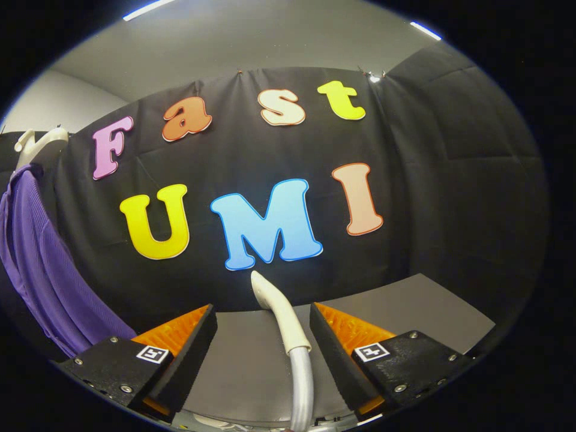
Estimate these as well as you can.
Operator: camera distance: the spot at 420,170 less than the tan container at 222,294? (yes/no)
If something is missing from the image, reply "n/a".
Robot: n/a
Operator: How do the bare grey table at 412,305 and the spot at 305,297 compare, which is closer to the camera? If something is missing from the image, reply "n/a".
Robot: It looks like the bare grey table at 412,305 is nearer.
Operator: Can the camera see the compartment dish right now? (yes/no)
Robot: No.
Operator: Now determine: the spot at 401,239 or the spot at 376,299, which is farther from the camera?
Robot: That's the spot at 401,239.
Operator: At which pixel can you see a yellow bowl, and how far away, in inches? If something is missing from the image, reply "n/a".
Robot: n/a
